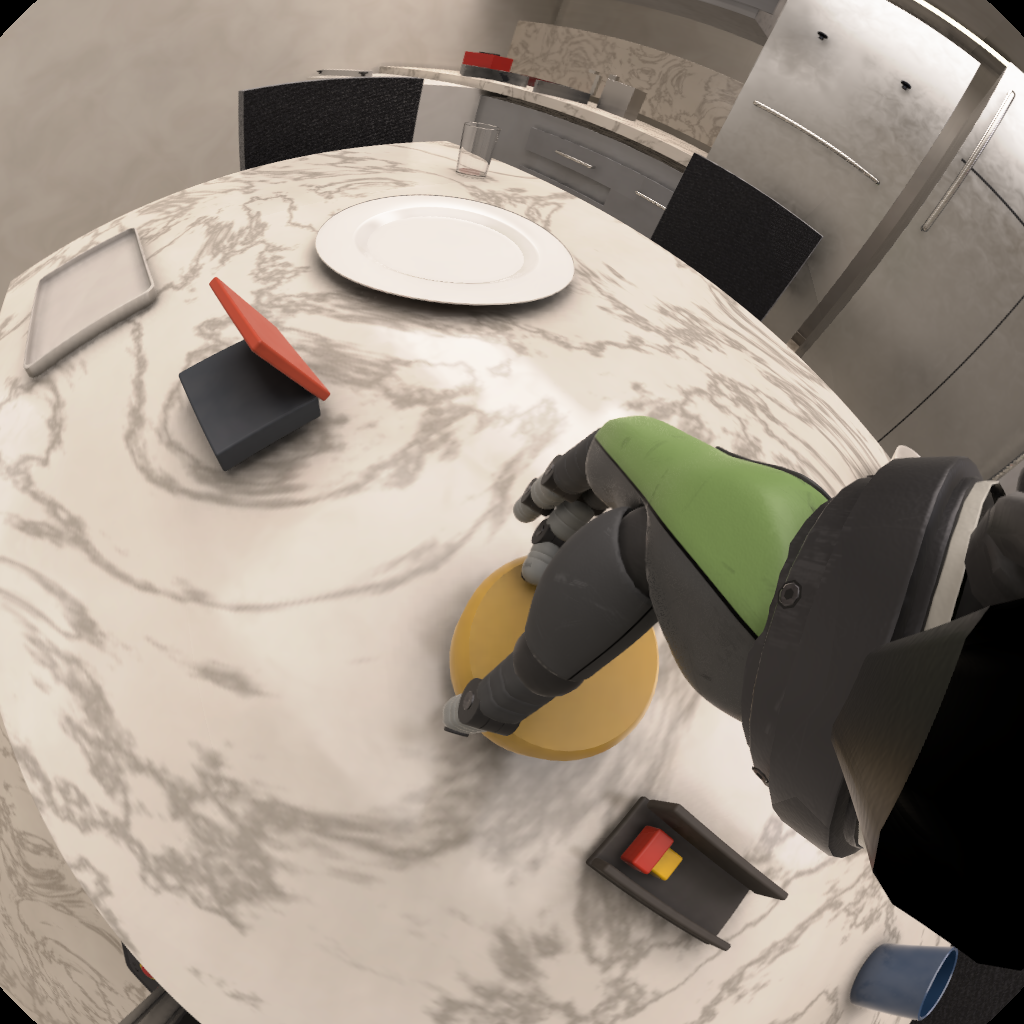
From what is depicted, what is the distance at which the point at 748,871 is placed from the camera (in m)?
0.15

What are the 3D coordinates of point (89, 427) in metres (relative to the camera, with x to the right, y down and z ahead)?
(-0.357, -0.071, 0.222)

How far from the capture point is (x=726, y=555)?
0.06 m

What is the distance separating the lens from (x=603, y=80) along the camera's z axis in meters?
1.83

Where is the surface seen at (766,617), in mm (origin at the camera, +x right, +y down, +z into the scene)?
(37, 15, 52)

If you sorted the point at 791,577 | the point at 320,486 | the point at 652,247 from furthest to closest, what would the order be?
the point at 652,247
the point at 320,486
the point at 791,577

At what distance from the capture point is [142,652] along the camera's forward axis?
6.80 inches

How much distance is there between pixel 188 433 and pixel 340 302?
195mm

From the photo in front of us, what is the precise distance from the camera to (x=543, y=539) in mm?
194

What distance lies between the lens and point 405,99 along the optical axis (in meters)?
0.69

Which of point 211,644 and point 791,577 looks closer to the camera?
point 791,577

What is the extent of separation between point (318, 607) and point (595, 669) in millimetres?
179

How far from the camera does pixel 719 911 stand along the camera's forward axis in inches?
6.41

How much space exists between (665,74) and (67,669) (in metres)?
3.57

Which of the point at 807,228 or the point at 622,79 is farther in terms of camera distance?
the point at 622,79

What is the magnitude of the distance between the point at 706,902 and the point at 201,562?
38.9 centimetres

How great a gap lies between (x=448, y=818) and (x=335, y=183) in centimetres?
83.4

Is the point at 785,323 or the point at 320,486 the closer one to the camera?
the point at 320,486

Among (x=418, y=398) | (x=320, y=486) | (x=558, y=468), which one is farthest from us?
(x=418, y=398)

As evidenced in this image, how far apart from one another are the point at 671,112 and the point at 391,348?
3.12 meters

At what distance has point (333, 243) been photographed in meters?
0.38

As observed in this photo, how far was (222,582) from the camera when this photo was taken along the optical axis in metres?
0.21

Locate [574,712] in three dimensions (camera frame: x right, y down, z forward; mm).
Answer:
(28, 91, 174)
